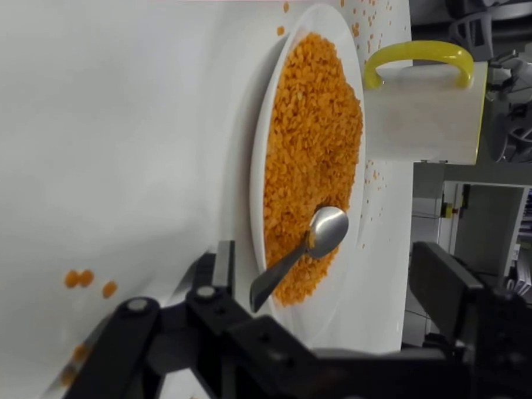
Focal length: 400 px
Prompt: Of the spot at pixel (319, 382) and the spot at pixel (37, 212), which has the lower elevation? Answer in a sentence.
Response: The spot at pixel (37, 212) is lower.

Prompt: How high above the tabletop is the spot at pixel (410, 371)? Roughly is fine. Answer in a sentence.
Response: It's 3 inches up.

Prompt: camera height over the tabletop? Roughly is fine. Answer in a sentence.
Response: It's 3 inches up.

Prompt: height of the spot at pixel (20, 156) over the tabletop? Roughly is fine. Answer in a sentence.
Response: Its height is 0 inches.

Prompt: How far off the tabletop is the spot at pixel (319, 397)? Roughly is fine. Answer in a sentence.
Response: Its height is 3 inches.

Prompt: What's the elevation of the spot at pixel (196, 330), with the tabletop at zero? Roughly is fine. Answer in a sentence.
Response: It's 1 inch up.

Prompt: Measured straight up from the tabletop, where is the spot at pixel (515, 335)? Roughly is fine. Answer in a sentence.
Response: It's 4 inches up.

